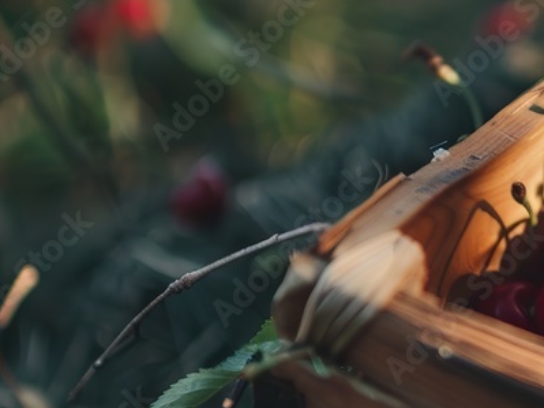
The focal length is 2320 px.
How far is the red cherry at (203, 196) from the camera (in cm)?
73.9
